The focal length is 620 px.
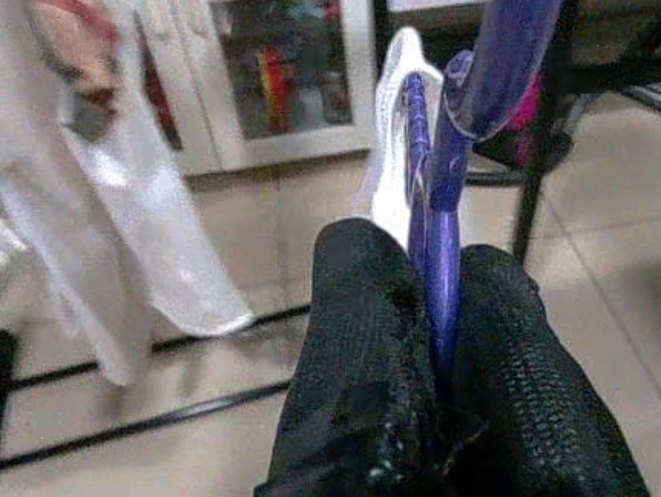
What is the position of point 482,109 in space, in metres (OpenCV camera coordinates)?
(0.016, -0.014, 0.062)

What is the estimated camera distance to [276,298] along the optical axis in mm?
1090

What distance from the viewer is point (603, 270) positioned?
1049 millimetres

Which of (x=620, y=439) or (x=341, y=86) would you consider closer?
(x=620, y=439)

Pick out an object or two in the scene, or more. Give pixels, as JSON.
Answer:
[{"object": "purple hanger", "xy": [440, 230]}]

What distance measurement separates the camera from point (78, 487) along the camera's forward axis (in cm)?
88.4

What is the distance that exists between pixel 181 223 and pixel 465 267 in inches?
23.53

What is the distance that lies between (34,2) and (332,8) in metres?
0.732

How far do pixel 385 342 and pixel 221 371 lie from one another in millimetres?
963

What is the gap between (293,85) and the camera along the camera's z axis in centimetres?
119.9

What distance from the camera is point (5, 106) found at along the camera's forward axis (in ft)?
1.740

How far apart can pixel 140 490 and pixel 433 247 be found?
893mm

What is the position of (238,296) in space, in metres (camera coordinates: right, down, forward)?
(-0.106, 0.055, 0.734)

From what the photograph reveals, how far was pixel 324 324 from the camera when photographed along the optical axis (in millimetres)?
71

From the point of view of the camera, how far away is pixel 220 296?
0.724 metres

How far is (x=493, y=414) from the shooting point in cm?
6.2

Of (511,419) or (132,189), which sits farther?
(132,189)
